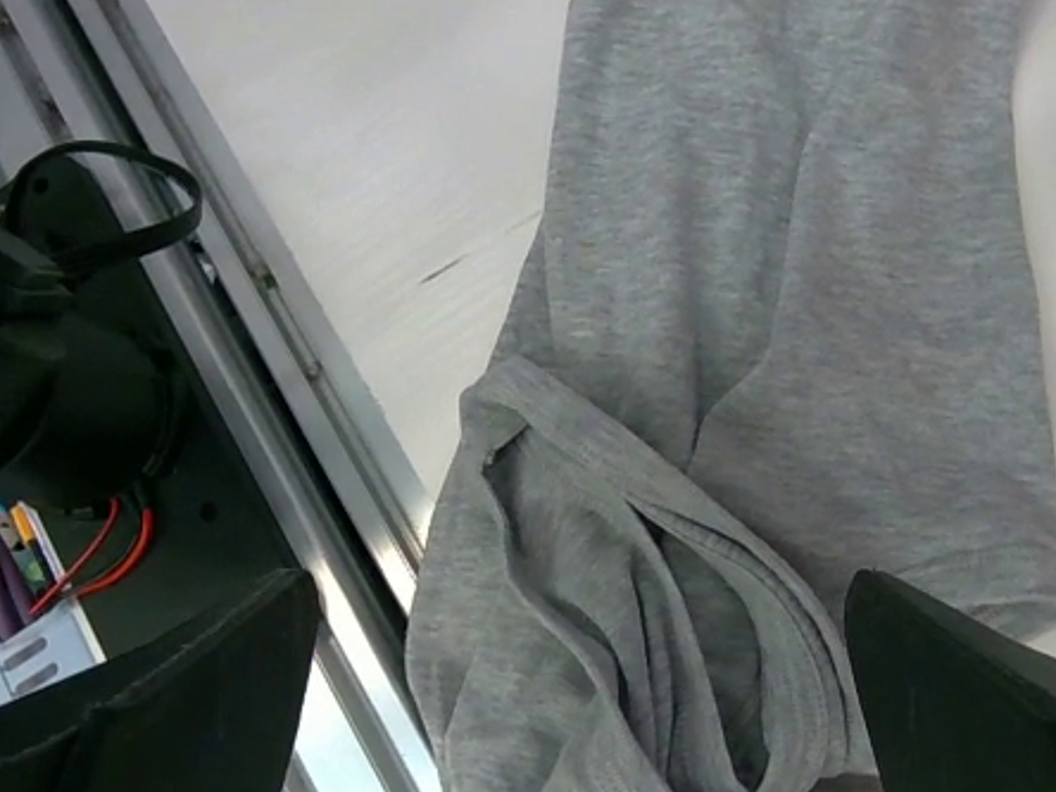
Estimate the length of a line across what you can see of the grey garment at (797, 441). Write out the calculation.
True span ≈ 17.4 cm
Edge pixels: (462, 441), (1050, 441)
Apparent span = 1050 - 462 = 588 px
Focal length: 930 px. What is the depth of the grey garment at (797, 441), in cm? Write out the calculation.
Depth = focal length × true span / apparent span = 930 × 17.4 / 588 = 27.5 cm
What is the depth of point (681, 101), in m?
0.28
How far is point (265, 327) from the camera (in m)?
0.34
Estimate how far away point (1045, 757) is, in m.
0.09
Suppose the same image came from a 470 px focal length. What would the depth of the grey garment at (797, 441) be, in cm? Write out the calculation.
Depth = focal length × true span / apparent span = 470 × 17.4 / 588 = 13.9 cm
